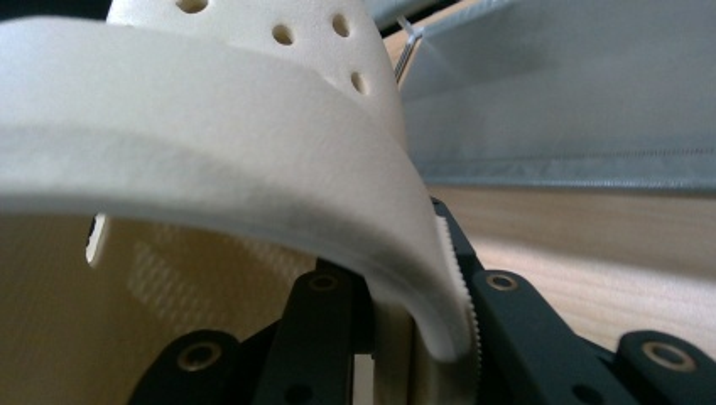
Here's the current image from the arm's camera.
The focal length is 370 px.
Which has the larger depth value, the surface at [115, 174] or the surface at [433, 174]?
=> the surface at [433, 174]
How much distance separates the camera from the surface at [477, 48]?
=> 43.7 centimeters
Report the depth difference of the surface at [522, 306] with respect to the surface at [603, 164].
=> -19.9 centimeters
